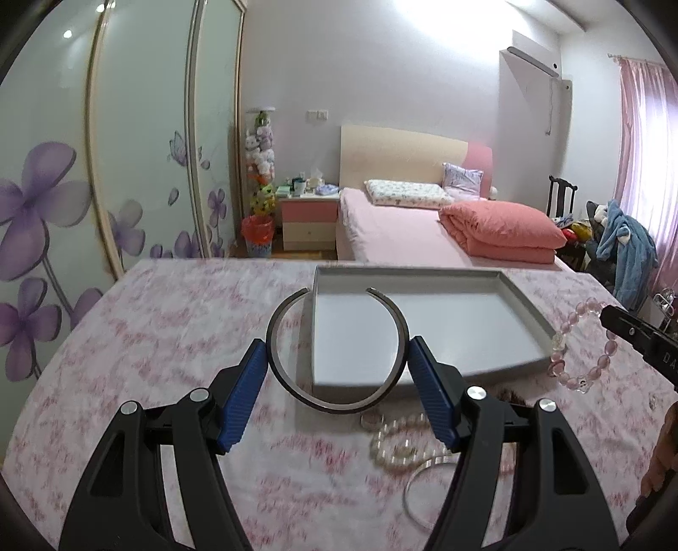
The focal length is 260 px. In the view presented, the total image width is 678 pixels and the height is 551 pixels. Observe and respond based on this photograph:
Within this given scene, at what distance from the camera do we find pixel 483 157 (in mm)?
2054

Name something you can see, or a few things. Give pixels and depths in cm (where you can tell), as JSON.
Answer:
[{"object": "floral cloth", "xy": [161, 339], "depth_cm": 27.6}, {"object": "silver cuff bangle", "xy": [335, 403]}, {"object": "pearl strand", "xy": [398, 450]}, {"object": "grey tray", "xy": [428, 335]}, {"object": "plain bangle", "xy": [418, 488]}]

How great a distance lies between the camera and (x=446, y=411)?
68 millimetres

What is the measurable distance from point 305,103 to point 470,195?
1633 mm

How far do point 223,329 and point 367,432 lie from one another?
0.214 meters

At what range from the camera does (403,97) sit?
6.047 feet

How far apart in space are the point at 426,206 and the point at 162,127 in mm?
1785

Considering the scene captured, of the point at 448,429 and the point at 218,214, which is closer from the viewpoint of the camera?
the point at 448,429

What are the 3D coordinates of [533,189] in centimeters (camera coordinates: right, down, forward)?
(223.3, -98.8, 225.3)

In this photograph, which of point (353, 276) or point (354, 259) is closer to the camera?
point (353, 276)

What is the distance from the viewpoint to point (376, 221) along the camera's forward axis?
1565 millimetres

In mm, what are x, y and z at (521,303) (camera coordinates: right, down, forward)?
(295, 44, 344)

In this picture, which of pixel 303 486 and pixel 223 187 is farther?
pixel 223 187

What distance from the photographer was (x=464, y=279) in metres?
0.407

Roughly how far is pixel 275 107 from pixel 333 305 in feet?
7.033

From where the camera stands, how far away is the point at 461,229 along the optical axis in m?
1.380

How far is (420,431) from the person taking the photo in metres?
0.203

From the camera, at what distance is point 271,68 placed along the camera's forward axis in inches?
64.81
